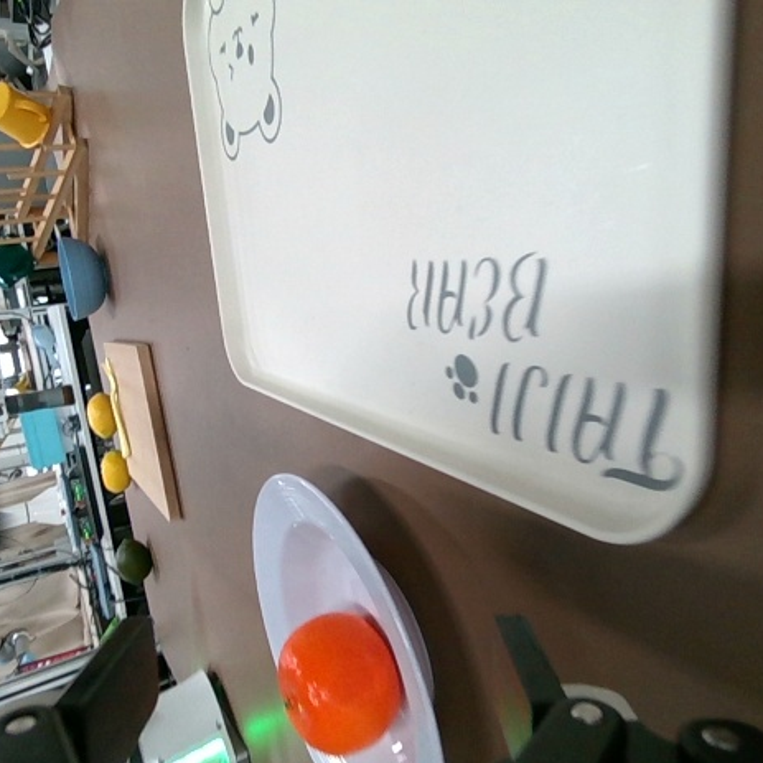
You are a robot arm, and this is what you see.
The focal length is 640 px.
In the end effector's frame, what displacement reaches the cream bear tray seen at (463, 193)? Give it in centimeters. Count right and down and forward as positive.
(4.7, -12.6, 8.3)
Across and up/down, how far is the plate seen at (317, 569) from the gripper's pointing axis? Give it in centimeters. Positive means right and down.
(-1.8, 7.7)
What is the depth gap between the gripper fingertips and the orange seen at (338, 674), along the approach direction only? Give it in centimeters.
15.7
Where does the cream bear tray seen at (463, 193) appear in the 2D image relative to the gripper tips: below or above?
above
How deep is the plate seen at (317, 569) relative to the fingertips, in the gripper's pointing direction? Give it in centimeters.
23.5
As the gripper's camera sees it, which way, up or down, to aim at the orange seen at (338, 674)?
down
